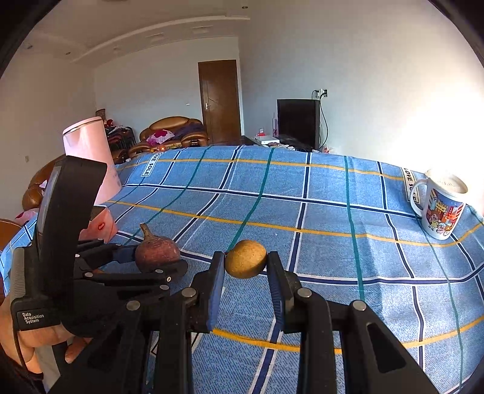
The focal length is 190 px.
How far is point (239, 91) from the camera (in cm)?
381.3
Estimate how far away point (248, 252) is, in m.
0.11
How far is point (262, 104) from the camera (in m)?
2.80
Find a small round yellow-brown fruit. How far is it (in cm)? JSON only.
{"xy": [246, 260], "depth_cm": 10.9}
